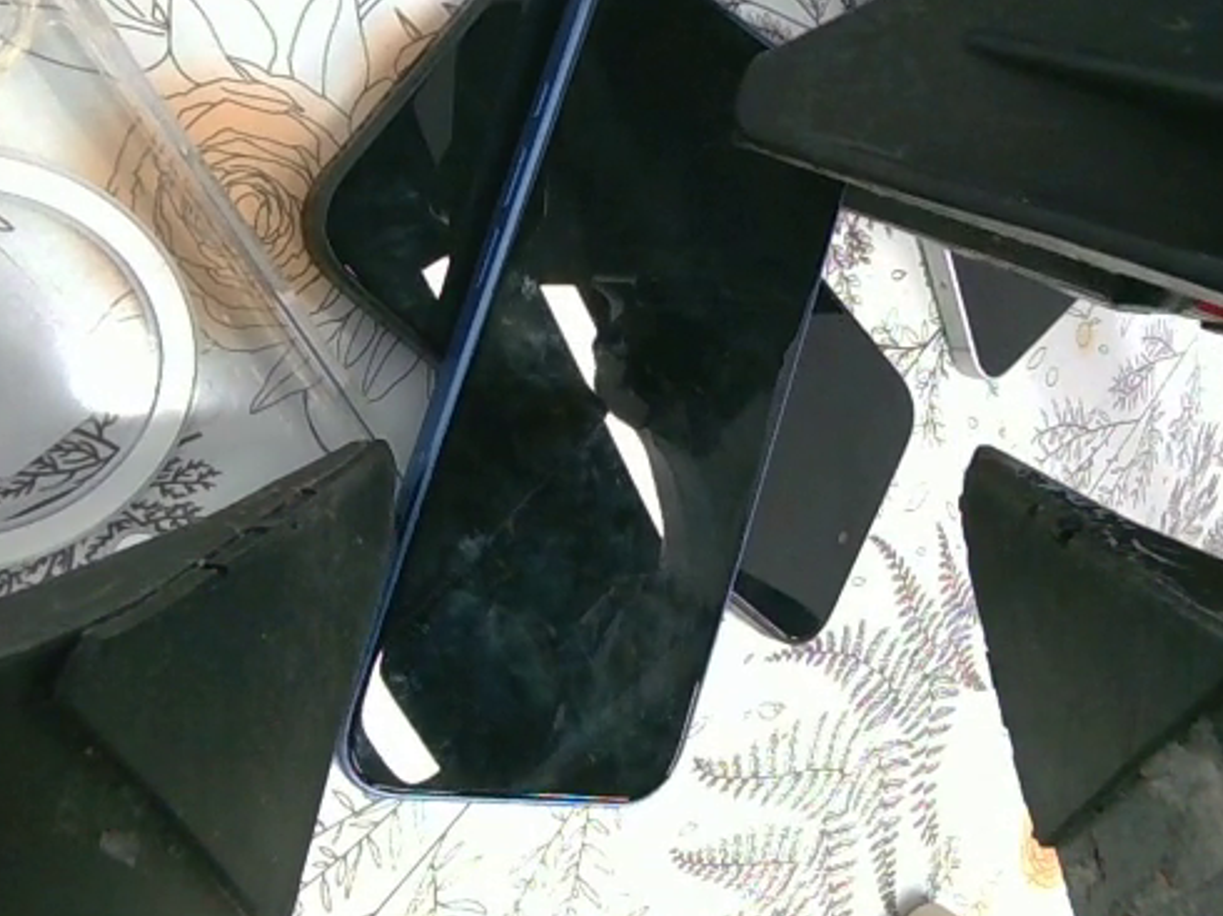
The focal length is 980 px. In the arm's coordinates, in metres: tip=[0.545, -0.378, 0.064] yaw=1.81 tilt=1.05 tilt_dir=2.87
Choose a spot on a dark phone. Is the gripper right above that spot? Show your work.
Dark phone: pixel (405, 203)
Spot straight below the gripper: (583, 449)
Error right in the image ≈ -0.029 m
Error up in the image ≈ 0.040 m
Image right, in the arm's axes = (cos(yaw), sin(yaw)) = (cos(1.81), sin(1.81)) = (-0.237, 0.972)
Image up, in the arm's axes = (-sin(yaw), cos(yaw)) = (-0.972, -0.237)
Move = error right × image right + error up × image up = -0.029 × (-0.237, 0.972) + 0.040 × (-0.972, -0.237) = (-0.032, -0.038) m
Goal = tip + move = (0.545, -0.378) + (-0.032, -0.038) = (0.513, -0.416) m
Length of the move = √((-0.032)² + (-0.038)²) = 0.050 m
Lined up (within 0.02 m)? 0.050 ≥ 0.02, so no
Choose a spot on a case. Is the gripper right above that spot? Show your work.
Case: pixel (106, 368)
Spot straight below the gripper: (583, 449)
Error right in the image ≈ -0.069 m
Error up in the image ≈ 0.014 m
Image right, in the arm's axes = (cos(yaw), sin(yaw)) = (cos(1.81), sin(1.81)) = (-0.237, 0.972)
Image up, in the arm's axes = (-sin(yaw), cos(yaw)) = (-0.972, -0.237)
Move = error right × image right + error up × image up = -0.069 × (-0.237, 0.972) + 0.014 × (-0.972, -0.237) = (0.003, -0.070) m
Goal = tip + move = (0.545, -0.378) + (0.003, -0.070) = (0.548, -0.448) m
Length of the move = √(0.003² + (-0.070)²) = 0.070 m
Lined up (within 0.02 m)? 0.070 ≥ 0.02, so no
